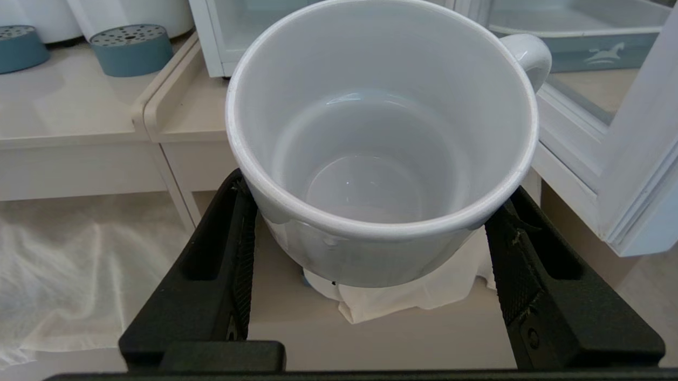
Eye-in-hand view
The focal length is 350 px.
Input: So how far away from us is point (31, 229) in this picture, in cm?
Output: 70.4 cm
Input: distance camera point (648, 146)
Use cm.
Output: 20.6 cm
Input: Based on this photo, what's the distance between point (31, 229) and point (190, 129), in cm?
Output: 53.2 cm
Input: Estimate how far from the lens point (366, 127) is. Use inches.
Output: 5.7 in
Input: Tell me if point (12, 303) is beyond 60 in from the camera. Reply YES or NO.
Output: NO
